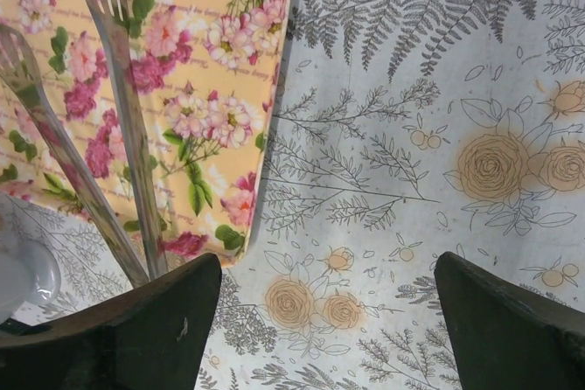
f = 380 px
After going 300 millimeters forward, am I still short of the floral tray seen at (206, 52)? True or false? False
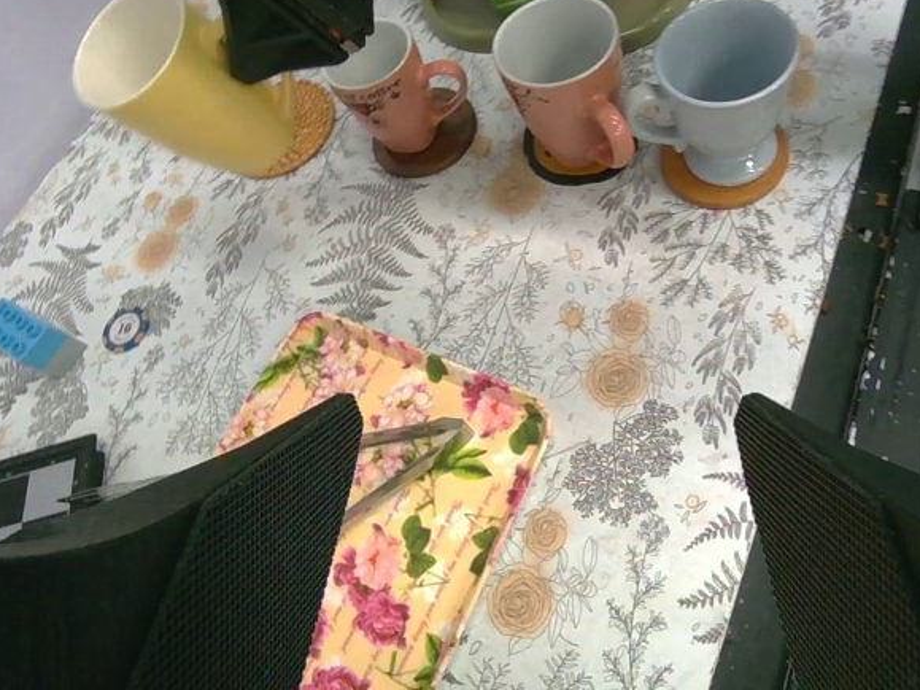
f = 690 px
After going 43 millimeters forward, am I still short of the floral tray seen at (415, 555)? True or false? True
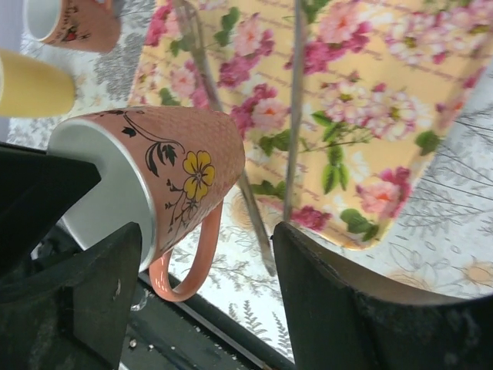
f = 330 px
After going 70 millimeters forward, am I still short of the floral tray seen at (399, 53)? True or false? True
